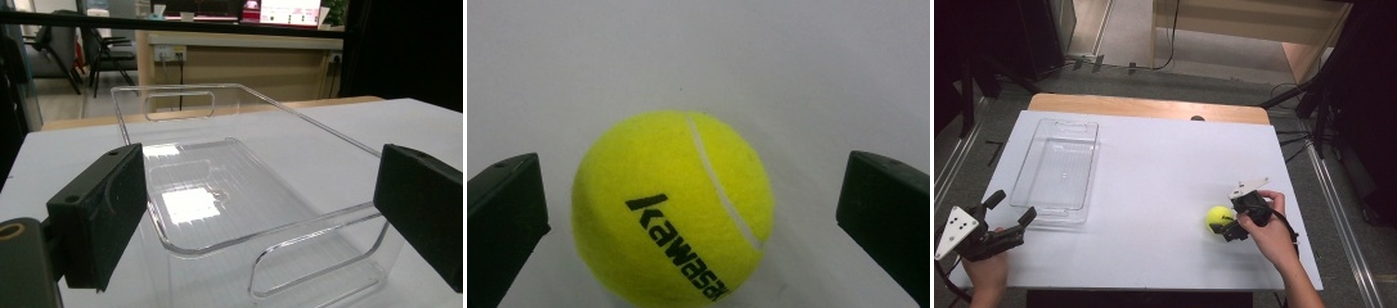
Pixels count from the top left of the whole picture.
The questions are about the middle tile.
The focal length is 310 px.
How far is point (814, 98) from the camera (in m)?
0.15
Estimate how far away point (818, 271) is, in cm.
13.0
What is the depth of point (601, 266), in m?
0.09
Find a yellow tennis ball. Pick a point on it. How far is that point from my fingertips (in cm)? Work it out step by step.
Where the fingertips would meet: pixel (694, 188), depth ~ 11.2 cm
Yellow tennis ball: pixel (673, 210), depth ~ 7.6 cm
Ahead = object depth - fingertip depth = 7.6 - 11.2 = -3.6 cm
Right of the fingertips ~ -0.8 cm
Down from the fingertips ~ 0.3 cm
Distance = sqrt(ahead**2 + right**2 + down**2) = sqrt((-3.6)**2 + (-0.8)**2 + 0.3**2) = 3.7 cm
